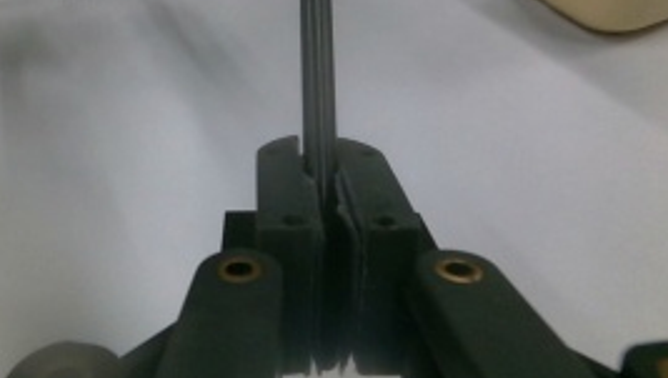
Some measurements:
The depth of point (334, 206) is 92 millimeters.
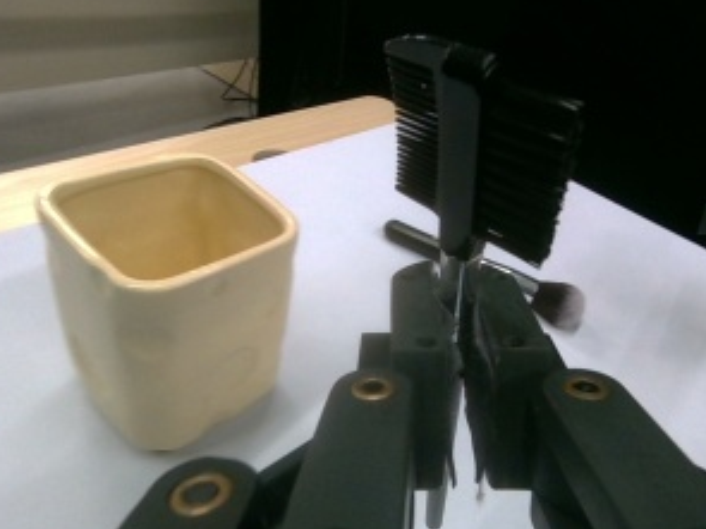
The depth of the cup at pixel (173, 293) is 186 millimeters.
